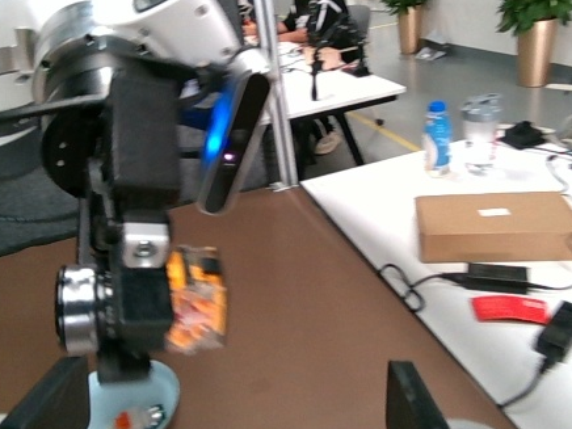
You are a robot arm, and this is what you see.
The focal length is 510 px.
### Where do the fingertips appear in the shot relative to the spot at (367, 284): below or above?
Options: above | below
below

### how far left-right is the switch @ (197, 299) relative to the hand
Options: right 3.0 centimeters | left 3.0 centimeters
left 3.0 centimeters

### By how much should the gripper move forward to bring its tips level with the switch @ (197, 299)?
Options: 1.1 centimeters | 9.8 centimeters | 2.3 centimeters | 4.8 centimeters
9.8 centimeters

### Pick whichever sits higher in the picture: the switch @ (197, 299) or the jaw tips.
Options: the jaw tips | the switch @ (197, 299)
the switch @ (197, 299)

